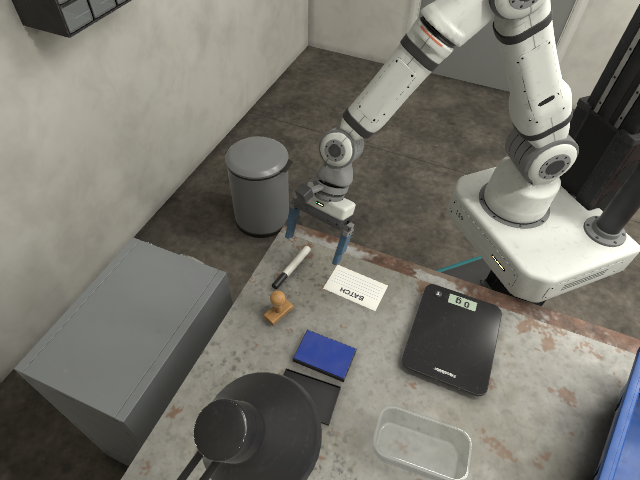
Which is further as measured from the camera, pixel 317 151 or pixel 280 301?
pixel 317 151

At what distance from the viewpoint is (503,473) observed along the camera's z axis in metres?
0.810

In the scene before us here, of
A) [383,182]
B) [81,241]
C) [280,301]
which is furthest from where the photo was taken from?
[383,182]

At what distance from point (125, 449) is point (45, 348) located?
0.359m

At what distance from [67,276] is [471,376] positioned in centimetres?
148.3

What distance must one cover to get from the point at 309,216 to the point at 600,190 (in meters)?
1.277

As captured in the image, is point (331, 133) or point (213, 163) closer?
point (331, 133)

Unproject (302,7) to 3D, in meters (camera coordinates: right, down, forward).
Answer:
(-0.109, -1.445, 2.889)

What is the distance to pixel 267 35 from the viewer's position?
2.578 metres

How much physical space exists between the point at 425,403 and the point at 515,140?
0.568 metres

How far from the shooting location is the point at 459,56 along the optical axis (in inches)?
111.05

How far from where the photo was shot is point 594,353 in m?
0.965

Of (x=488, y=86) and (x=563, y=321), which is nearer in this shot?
(x=563, y=321)

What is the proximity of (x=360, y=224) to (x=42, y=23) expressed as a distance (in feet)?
4.495

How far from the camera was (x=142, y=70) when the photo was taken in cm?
174.5

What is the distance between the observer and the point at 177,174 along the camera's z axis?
2.185 m

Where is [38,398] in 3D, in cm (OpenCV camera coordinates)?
(-94.3, 53.1, 155.6)

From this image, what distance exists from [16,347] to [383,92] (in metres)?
1.546

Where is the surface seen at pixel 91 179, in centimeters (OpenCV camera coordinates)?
(-82.5, -21.9, 167.9)

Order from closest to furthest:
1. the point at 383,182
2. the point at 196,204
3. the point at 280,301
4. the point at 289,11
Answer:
the point at 280,301, the point at 196,204, the point at 383,182, the point at 289,11

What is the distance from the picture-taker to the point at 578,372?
93.7 centimetres

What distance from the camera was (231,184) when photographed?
187.7 centimetres

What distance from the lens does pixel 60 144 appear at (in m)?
1.502
